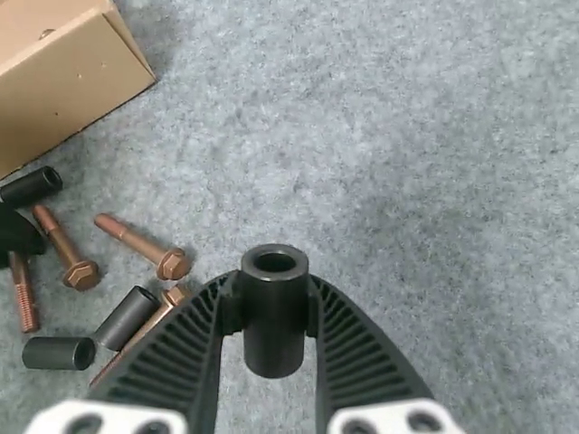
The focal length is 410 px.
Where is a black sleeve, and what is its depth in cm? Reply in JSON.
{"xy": [272, 338], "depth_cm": 12.1}
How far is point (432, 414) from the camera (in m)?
0.075
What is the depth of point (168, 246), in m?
0.256
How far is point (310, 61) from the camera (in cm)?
28.8
